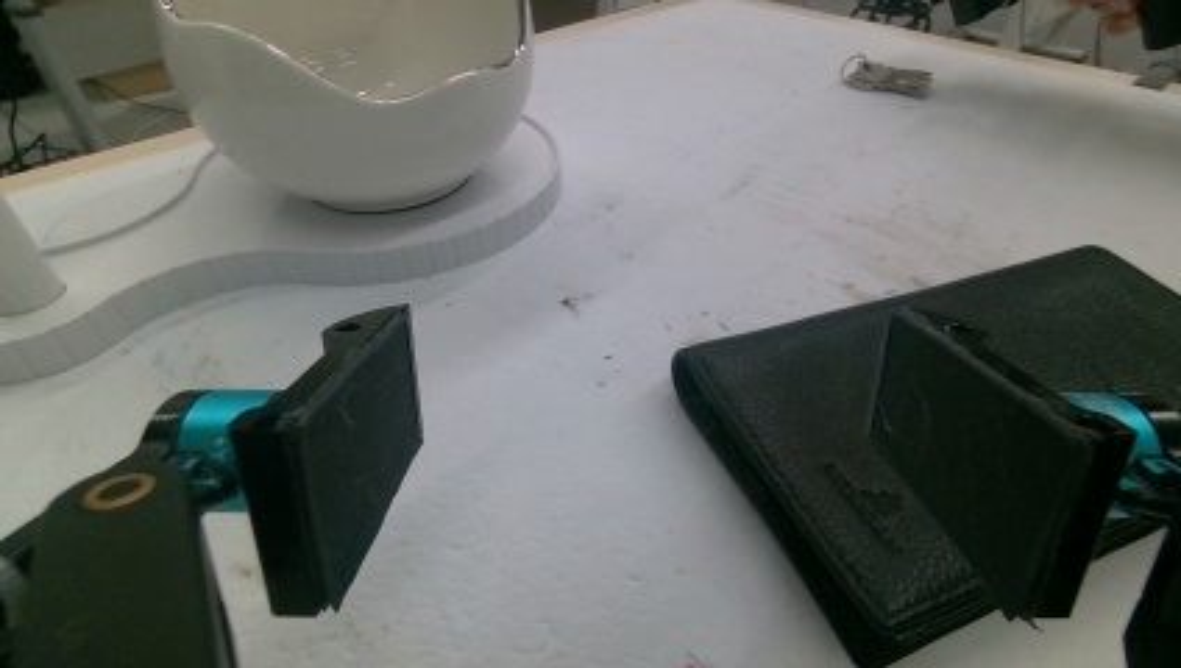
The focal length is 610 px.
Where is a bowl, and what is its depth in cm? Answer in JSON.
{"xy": [321, 118], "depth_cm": 19.6}
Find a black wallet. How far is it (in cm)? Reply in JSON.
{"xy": [1076, 315], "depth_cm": 20.3}
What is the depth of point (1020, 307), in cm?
20.6
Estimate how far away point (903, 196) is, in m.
0.306
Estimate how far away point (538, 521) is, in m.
0.156
